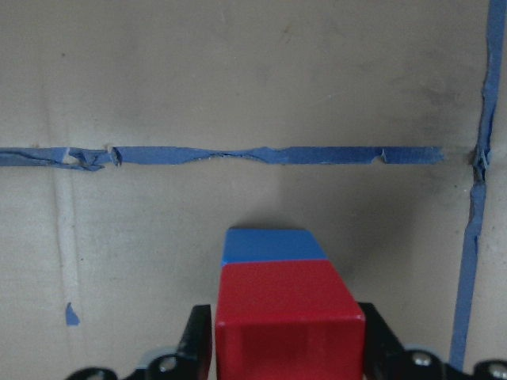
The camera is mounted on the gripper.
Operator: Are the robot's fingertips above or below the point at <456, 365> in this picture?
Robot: In the picture, the robot's fingertips are above the point at <456, 365>.
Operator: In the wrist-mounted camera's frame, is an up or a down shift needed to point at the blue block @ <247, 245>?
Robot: In the wrist camera image, pointing straight at the blue block @ <247, 245> requires the gripper to move up.
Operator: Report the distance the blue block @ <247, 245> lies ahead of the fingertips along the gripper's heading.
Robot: For the fingertips to be even with the blue block @ <247, 245>, the arm must advance 29 mm.
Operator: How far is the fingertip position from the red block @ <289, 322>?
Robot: The straight-line distance between the gripper tips and the red block @ <289, 322> is 37 mm.
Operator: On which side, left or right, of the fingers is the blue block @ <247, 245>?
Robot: Relative to the end effector, the blue block @ <247, 245> falls on the left.
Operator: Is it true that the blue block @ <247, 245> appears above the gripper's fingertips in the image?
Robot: Yes.
